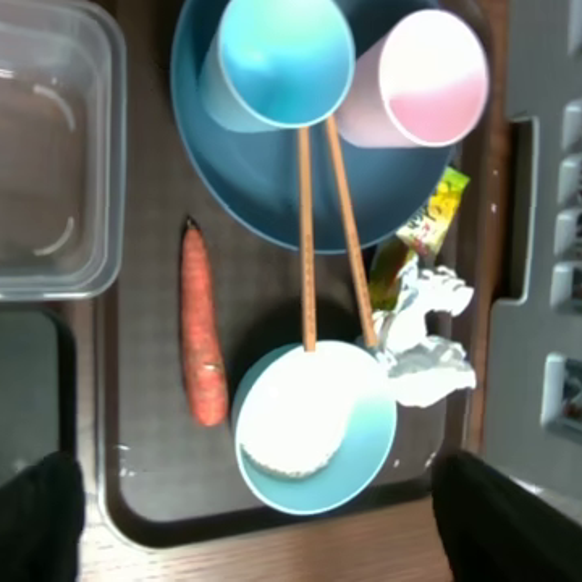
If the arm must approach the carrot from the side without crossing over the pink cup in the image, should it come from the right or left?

left

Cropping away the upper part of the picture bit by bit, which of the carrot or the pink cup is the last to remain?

the carrot

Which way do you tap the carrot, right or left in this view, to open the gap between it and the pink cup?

left

